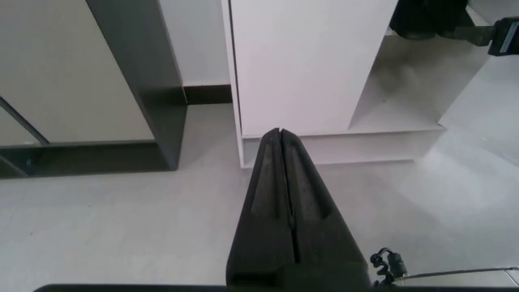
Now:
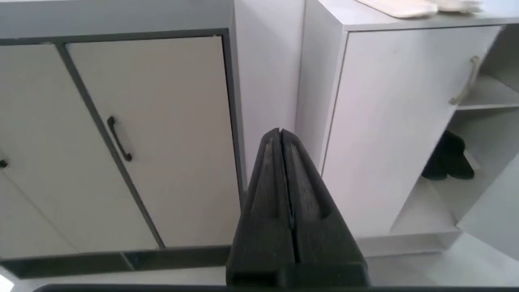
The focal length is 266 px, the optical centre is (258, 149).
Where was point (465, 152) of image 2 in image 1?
[469, 10]
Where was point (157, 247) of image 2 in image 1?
[37, 142]
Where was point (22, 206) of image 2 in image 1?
out of view
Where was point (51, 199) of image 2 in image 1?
out of view
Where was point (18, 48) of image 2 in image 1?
out of view
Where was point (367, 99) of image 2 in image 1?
out of view
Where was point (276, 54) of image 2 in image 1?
out of view
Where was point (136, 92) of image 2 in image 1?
out of view
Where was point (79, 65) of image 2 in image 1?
out of view
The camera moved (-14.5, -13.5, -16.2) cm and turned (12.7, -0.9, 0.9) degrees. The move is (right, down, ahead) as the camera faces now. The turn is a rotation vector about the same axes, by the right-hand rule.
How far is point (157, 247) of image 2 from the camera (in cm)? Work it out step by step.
Match in image 1: (37, 142)
Lens distortion: small
With the camera's turn undone = (37, 142) rotated by (-12.7, 0.9, -0.9) degrees = (40, 205)
Disparity in x = 40 - 157 = -117 px
Pixels from centre = 40 - 258 = -218 px
Depth = (focal length * move right - pixels from centre * move ahead) / disparity = (266 * (-14.5) - (-218) * (-16.2)) / (-117) = (-3857 - 3531.6) / (-117) = -7388.6 / (-117) = 63.2 cm
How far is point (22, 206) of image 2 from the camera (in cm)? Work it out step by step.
Match in image 1: out of view, so can't triangulate
Depth by eye ≈ 51.1 cm
